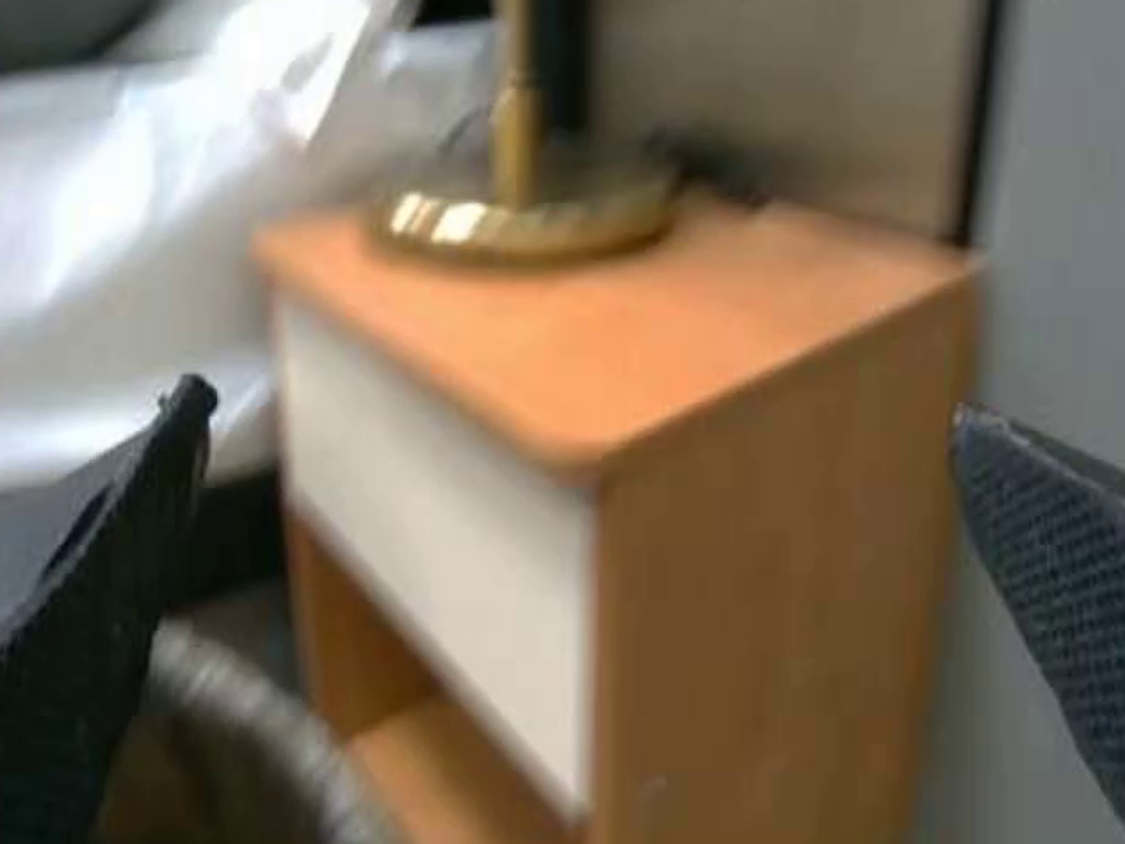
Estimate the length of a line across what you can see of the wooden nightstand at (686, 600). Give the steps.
Real span ~ 50.8 cm
Opposite edges: (294, 600), (938, 600)
Span in pixels = 938 - 294 = 644 px
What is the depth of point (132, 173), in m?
0.61
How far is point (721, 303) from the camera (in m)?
0.48
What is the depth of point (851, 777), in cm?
58.3
